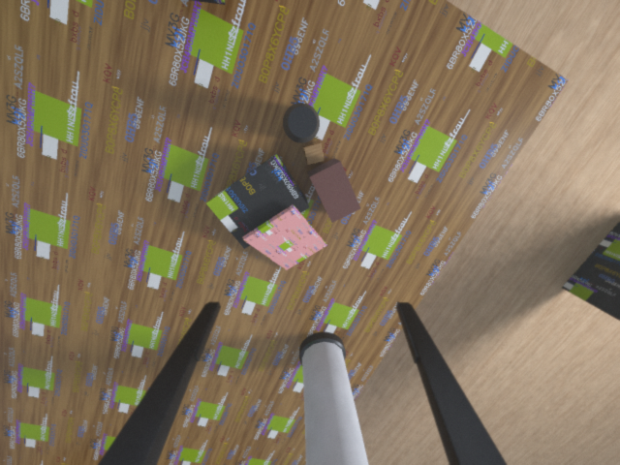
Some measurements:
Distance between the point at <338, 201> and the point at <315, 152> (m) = 0.073
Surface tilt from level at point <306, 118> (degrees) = 0
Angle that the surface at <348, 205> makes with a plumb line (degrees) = 90
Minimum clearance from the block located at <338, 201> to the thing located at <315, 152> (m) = 0.006
